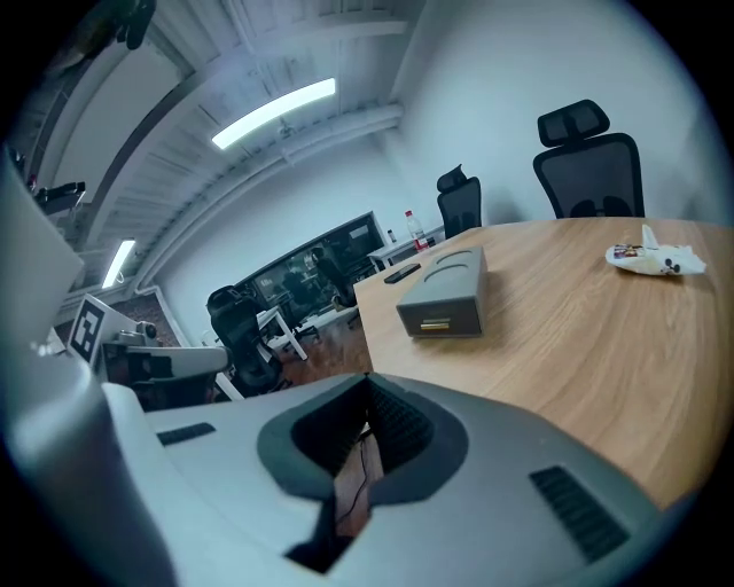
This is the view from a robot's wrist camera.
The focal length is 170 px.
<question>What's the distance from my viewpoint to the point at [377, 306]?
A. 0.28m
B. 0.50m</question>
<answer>B</answer>
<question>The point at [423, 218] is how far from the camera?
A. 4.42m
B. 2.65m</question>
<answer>B</answer>
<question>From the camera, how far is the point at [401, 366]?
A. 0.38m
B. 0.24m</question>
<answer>B</answer>
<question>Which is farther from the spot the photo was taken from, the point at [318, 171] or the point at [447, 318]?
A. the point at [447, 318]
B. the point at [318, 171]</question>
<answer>B</answer>
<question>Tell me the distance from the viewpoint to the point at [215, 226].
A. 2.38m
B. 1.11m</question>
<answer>A</answer>
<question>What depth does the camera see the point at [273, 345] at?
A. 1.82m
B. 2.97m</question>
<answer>B</answer>
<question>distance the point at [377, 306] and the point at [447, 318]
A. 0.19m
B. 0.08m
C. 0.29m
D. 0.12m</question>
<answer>C</answer>
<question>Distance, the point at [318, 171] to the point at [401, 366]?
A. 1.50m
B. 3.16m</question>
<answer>B</answer>
